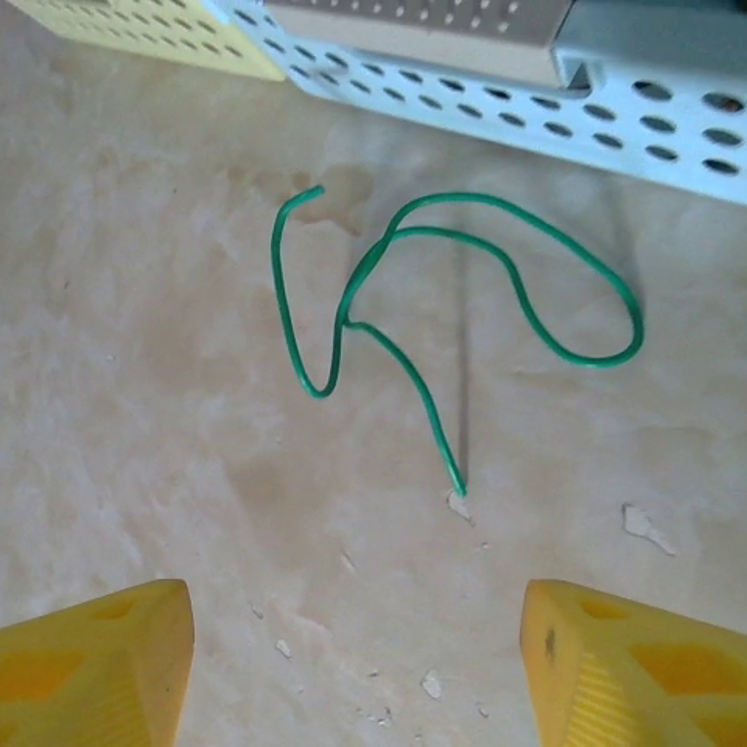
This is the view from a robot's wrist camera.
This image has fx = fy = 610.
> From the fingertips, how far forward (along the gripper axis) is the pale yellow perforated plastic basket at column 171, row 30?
Roughly 8.8 in
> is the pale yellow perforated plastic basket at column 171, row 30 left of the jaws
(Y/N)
Y
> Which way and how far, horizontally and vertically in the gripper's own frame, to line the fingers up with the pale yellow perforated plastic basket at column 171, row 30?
Left by 3.0 in / up by 3.7 in
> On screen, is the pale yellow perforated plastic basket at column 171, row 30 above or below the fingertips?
Above
